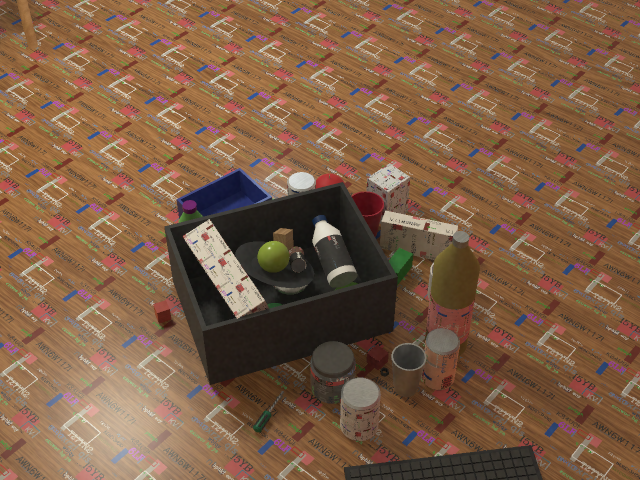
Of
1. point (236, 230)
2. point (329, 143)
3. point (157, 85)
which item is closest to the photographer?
point (236, 230)

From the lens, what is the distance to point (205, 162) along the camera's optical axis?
2427mm

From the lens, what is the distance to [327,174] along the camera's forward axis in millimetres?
2290

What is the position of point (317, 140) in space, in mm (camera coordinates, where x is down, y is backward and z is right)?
(-255, -2488, -6)

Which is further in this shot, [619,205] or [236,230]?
[619,205]

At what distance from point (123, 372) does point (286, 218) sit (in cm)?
47.9

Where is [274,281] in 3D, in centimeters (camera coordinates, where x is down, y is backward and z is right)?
(8.4, -196.3, -9.2)

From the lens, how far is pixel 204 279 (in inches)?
84.46

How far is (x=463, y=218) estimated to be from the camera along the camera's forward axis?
228.5cm

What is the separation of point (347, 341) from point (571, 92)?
1.070 m

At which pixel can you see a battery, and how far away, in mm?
[297, 259], 1991 mm

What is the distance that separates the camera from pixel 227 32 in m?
2.835

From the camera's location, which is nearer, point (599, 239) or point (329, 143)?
point (599, 239)

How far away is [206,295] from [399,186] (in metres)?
0.500

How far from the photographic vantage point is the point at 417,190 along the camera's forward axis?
235.4cm

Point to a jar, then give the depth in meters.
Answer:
[331, 370], 1.852 meters

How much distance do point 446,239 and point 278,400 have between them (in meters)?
0.529

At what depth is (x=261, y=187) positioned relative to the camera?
7.413 ft

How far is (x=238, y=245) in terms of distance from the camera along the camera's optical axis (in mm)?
2128
